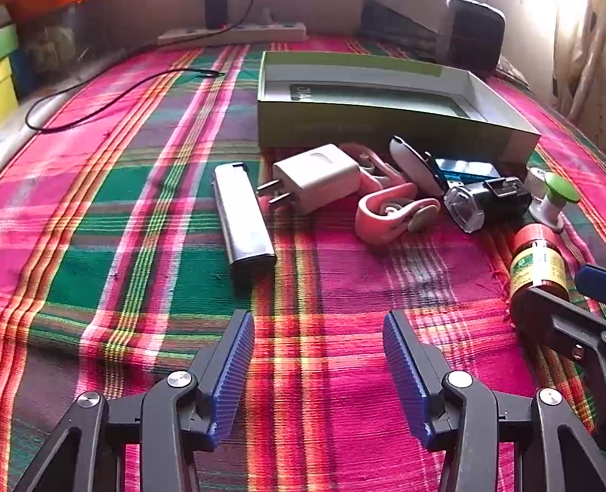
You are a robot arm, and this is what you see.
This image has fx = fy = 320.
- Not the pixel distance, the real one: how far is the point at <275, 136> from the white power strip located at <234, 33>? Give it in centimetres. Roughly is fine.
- Estimated: 37 centimetres.
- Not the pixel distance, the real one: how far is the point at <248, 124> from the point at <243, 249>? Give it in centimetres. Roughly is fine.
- Estimated: 14 centimetres.
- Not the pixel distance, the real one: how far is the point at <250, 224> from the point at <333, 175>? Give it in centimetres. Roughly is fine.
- Estimated: 5 centimetres.
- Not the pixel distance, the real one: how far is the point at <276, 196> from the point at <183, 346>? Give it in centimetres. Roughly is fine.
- Estimated: 10 centimetres.
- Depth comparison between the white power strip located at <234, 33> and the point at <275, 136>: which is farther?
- That would be the white power strip located at <234, 33>.
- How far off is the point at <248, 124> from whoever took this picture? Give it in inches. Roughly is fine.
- Its depth is about 10 inches.
